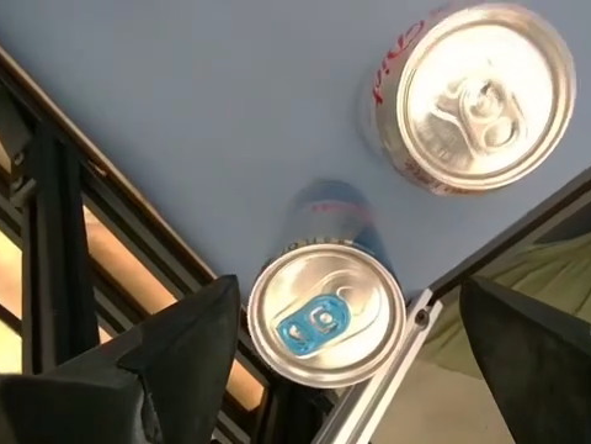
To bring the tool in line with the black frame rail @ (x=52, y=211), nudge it left.
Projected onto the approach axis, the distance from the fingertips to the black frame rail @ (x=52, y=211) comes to 2.9 in.
